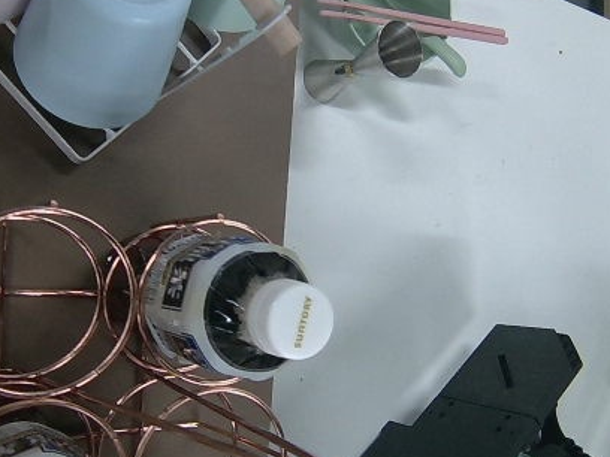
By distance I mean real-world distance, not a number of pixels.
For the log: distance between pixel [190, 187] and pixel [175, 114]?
5 centimeters
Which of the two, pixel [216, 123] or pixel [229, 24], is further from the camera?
Pixel [216, 123]
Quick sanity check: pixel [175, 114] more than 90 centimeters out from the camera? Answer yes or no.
No
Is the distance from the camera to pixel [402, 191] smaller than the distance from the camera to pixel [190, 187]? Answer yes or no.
No
